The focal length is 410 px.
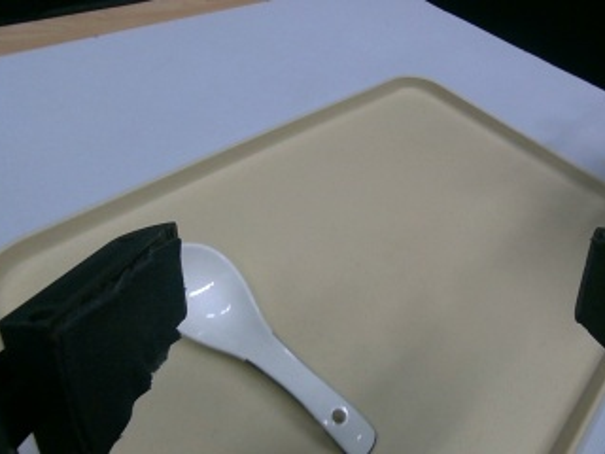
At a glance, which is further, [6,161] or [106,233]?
[6,161]

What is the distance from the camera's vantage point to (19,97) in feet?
1.08

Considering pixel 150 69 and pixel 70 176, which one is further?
pixel 150 69

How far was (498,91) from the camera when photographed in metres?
0.41

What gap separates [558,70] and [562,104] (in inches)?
3.20

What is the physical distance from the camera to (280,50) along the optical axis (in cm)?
42.0

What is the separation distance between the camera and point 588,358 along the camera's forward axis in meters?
0.22

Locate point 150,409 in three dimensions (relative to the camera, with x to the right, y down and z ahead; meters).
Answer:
(-0.067, 0.081, 0.187)

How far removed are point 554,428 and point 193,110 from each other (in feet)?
1.06

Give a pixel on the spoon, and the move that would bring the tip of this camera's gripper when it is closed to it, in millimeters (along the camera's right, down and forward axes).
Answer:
(254,345), offset (-45, 53, 98)

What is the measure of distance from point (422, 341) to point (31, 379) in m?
0.19

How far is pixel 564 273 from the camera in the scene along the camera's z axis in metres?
0.26

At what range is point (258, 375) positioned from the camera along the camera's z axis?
0.20 meters

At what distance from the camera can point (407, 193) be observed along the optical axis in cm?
29.4

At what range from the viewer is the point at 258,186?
28.4cm

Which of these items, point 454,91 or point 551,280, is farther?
point 454,91

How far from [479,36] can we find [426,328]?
0.43 meters

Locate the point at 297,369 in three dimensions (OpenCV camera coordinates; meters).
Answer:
(-0.002, 0.070, 0.202)
